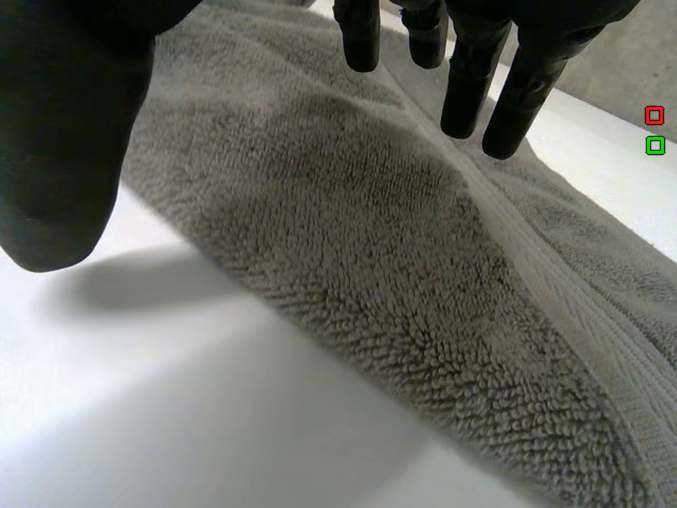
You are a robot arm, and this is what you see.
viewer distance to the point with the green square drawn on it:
46.3 centimetres
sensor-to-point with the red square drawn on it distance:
49.7 centimetres
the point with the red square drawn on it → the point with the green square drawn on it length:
6.2 centimetres
